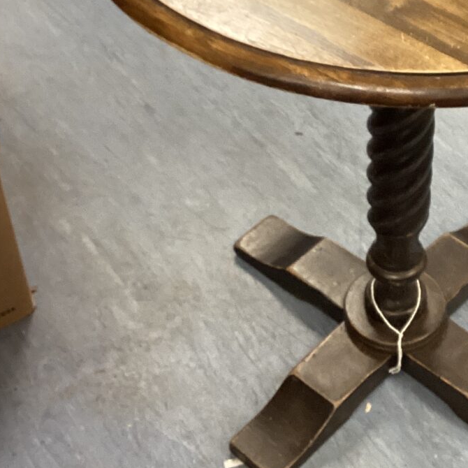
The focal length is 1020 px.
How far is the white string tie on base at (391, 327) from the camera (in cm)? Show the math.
Opposite edges: (418, 279), (392, 375)
Real size ≈ 13.7 cm
Apparent size = sqrt((418 - 392)^2 + (375 - 279)^2) = 99 px
Depth = focal length * real size / apparent size = 1020 * 13.7 / 99 = 141.2 cm
